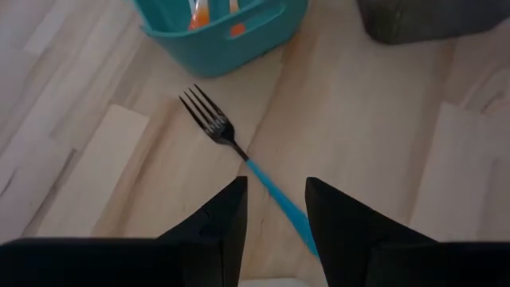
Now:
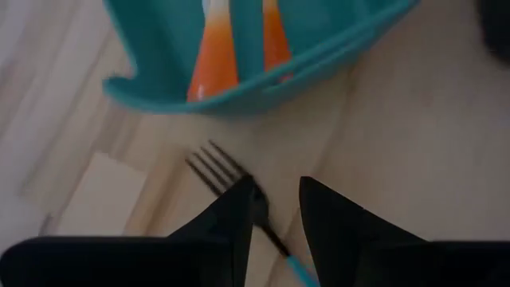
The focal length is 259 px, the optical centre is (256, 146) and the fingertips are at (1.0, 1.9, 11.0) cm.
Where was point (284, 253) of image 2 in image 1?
[245, 159]
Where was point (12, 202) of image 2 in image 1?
[45, 141]
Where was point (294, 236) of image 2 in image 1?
[253, 147]
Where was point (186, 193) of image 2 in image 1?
[173, 136]
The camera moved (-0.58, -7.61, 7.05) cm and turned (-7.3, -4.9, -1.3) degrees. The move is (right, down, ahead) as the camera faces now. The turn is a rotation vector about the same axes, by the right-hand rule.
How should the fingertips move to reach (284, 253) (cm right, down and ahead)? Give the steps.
Same point in image 1: (245, 159)
Lens distortion: small
With the camera's turn undone = (245, 159) rotated by (7.3, 4.9, 1.3) degrees = (267, 126)
Shift in y = 126 − 253 = -127 px
Pixels from centre = 126 − 146 = -20 px
Depth = (focal length × move down − pixels from centre × move ahead) ÷ shift = (259 × (-7.61) − (-20) × 7.05) ÷ (-127) = (-1970.99 − (-141)) ÷ (-127) = -1829.99 ÷ (-127) = 14.4 cm
Right of the camera = (x − centre x) × depth ÷ focal length = (284 − 256) × 14.4 ÷ 259 = 1.6 cm
Down from the camera = (y − centre y) × depth ÷ focal length = (253 − 146) × 14.4 ÷ 259 = 5.9 cm
From the fingertips = (right, down, depth) − fingertips = (1.6, 5.9, 14.4) − (1.0, 1.9, 11.0) = (0.6, 4.0, 3.4) cm
Between the fingers? no
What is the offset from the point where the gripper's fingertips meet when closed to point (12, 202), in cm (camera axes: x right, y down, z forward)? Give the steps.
Same point in image 1: (45, 141)
Lens distortion: small
With the camera's turn undone = (45, 141) rotated by (7.3, 4.9, 1.3) degrees = (78, 105)
Shift in y = 105 − 202 = -97 px
Pixels from centre = 105 − 146 = -41 px
Depth = (focal length × move down − pixels from centre × move ahead) ÷ shift = (259 × (-7.61) − (-41) × 7.05) ÷ (-97) = (-1970.99 − (-289.05)) ÷ (-97) = -1681.94 ÷ (-97) = 17.3 cm
Right of the camera ≈ -16.5 cm
Down from the camera ≈ 3.8 cm
From the fingertips = (right, down, depth) − fingertips = (-16.5, 3.8, 17.3) − (1.0, 1.9, 11.0) = (-17.5, 1.9, 6.3) cm
Between the fingers? no
